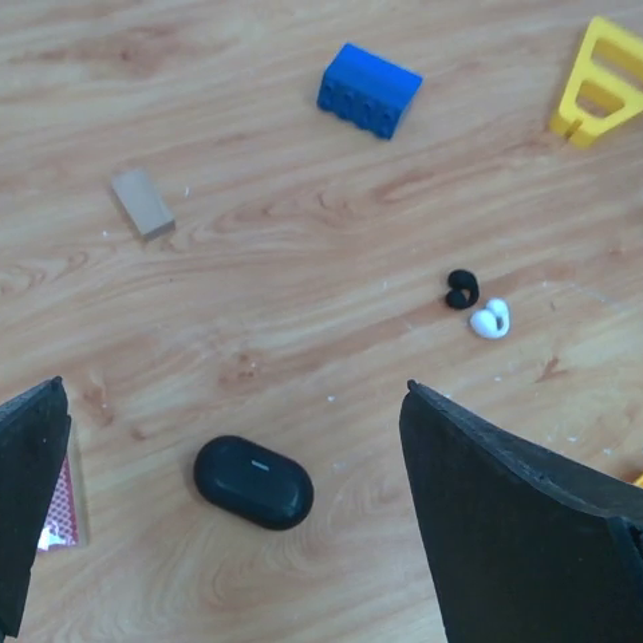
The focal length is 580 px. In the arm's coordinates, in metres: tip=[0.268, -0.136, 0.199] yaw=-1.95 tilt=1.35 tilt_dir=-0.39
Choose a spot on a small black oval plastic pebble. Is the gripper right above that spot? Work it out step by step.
Small black oval plastic pebble: pixel (253, 481)
Spot straight below the gripper: (222, 504)
Gap right in the picture ≈ 0.016 m
Gap up in the picture ≈ 0.012 m
Picture right, in the arm's axes = (cos(yaw), sin(yaw)) = (cos(-1.95), sin(-1.95)) = (-0.370, -0.929)
Picture up, in the arm's axes = (-sin(yaw), cos(yaw)) = (0.929, -0.370)
Move = gap right · picture right + gap up · picture up = 0.016 · (-0.370, -0.929) + 0.012 · (0.929, -0.370) = (0.005, -0.019) m
Target = tip + move = (0.268, -0.136) + (0.005, -0.019) = (0.273, -0.155) m
Distance to move = √(0.005² + (-0.019)²) = 0.01965 m
Lined up (within 0.02 m)? 0.01965 < 0.02, so yes
